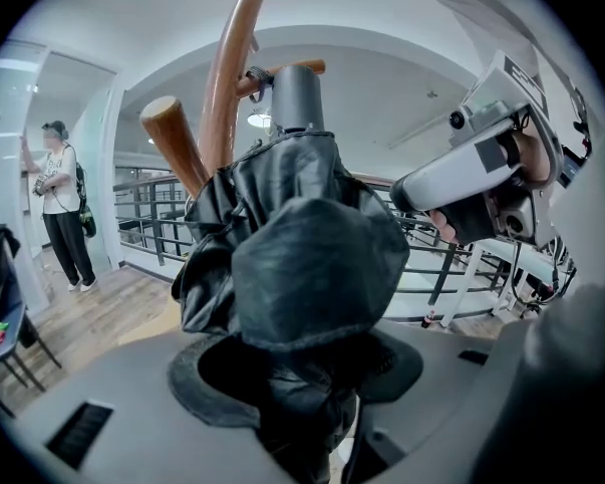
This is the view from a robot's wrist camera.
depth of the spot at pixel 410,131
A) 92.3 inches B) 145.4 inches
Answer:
B) 145.4 inches
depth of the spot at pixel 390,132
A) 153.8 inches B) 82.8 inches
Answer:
A) 153.8 inches
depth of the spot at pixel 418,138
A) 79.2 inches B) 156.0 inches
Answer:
B) 156.0 inches
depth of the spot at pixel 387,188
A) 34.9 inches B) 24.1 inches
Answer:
A) 34.9 inches
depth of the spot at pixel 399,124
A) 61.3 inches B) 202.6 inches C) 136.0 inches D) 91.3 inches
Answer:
C) 136.0 inches
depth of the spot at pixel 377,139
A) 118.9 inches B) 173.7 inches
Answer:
B) 173.7 inches
